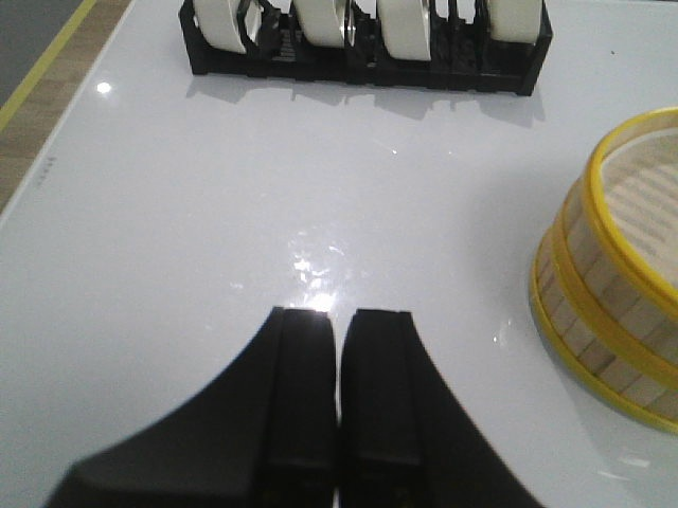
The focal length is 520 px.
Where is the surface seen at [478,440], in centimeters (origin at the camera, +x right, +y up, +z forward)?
(2.0, -3.1, 7.7)

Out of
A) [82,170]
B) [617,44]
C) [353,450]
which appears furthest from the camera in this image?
[617,44]

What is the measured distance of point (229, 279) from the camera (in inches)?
17.57

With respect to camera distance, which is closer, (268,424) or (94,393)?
(268,424)

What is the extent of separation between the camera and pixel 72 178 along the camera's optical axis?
0.516 meters

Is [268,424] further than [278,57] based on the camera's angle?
No

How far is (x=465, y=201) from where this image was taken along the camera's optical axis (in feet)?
1.663

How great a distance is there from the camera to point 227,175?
0.523 m

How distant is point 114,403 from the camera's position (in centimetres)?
38.0

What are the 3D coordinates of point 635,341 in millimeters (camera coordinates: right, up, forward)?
(188, -71, 334)

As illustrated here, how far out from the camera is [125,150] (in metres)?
0.541

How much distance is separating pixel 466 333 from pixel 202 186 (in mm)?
284

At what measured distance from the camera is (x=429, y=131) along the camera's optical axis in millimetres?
568

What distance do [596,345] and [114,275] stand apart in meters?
0.383

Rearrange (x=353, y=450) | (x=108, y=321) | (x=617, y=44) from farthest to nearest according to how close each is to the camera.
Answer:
1. (x=617, y=44)
2. (x=108, y=321)
3. (x=353, y=450)

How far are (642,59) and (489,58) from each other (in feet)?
0.696

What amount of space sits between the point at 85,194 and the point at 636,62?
2.143ft

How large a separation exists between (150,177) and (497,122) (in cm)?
37.3

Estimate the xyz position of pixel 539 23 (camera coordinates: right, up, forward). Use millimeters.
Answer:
(210, 218, 551)

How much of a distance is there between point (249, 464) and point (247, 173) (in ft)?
1.553

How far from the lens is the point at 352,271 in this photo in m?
0.454

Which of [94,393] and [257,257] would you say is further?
[257,257]

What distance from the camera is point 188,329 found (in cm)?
41.7
